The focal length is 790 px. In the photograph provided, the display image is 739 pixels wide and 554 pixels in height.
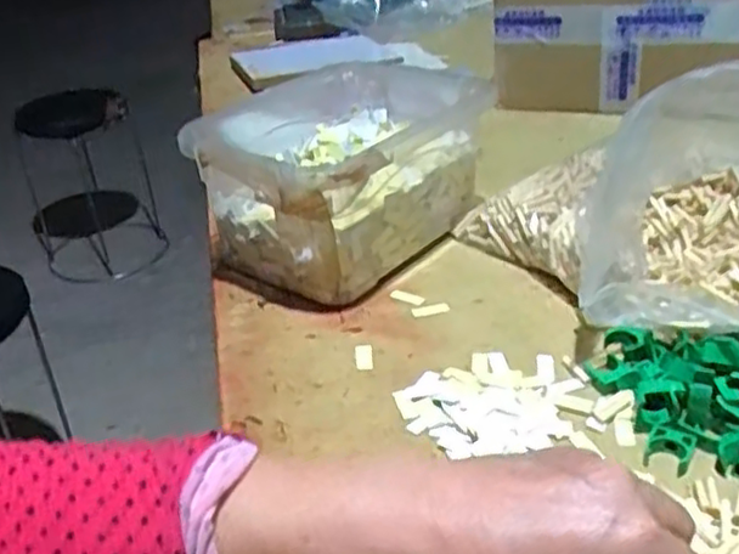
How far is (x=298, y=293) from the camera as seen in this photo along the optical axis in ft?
2.053

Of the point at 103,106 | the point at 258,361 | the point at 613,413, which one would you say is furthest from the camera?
the point at 103,106

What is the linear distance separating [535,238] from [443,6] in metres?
0.873

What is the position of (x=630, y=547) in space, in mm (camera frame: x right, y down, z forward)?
(100, 104, 309)

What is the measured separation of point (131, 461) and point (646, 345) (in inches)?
13.26

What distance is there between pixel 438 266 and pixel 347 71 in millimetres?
215

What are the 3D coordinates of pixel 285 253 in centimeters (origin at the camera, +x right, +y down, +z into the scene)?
(-6.6, -1.9, 61.8)

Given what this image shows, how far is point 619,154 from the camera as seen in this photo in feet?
1.680

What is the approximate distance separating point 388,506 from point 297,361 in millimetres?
254

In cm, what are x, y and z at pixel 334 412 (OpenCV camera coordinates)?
(-2.2, 8.7, 50.8)

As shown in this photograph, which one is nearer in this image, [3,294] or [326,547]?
[326,547]

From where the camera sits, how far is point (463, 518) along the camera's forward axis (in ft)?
1.017

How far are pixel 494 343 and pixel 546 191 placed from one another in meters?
0.159

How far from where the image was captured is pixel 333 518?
1.013ft

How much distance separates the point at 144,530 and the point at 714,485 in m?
0.302

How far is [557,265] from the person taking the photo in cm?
60.5

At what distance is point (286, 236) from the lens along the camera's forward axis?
23.77 inches

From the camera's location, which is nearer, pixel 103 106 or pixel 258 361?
pixel 258 361

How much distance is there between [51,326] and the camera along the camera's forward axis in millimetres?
1888

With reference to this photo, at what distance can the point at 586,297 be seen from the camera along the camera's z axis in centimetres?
51.2

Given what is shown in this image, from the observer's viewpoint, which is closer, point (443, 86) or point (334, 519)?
point (334, 519)

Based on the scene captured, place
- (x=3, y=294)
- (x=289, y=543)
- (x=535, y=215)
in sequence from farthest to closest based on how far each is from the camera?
(x=3, y=294)
(x=535, y=215)
(x=289, y=543)

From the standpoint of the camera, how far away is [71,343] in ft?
6.117
